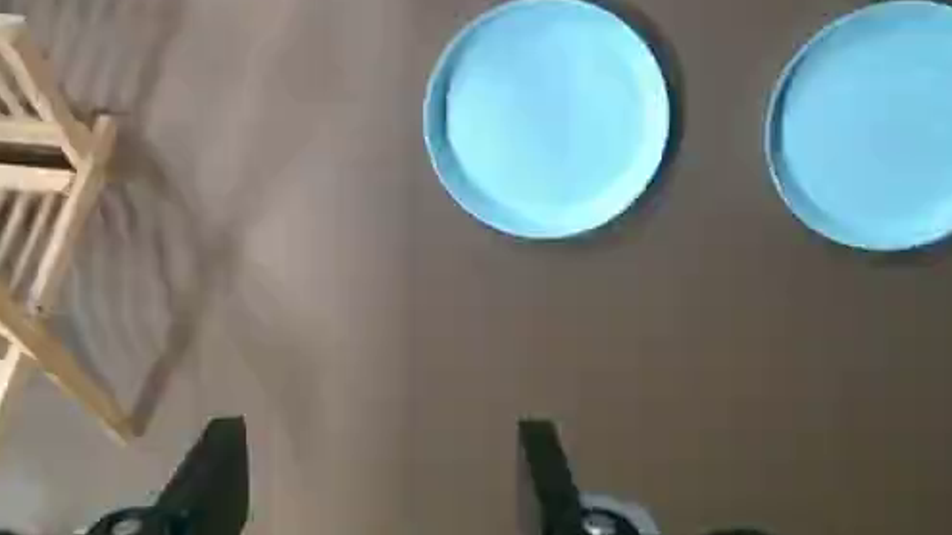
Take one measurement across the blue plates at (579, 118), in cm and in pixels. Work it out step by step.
True span ≈ 19.1 cm
Edges: (424, 118), (672, 118)
Apparent span = 672 - 424 = 248 px
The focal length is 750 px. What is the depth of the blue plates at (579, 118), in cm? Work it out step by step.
Distance from the camera = focal length × true span / apparent span = 750 × 19.1 / 248 = 57.8 cm
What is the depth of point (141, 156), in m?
0.631
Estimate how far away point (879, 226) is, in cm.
57.2
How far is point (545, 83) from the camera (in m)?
0.584
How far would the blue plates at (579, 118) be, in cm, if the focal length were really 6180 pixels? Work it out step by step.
Distance from the camera = focal length × true span / apparent span = 6180 × 19.1 / 248 = 476.0 cm
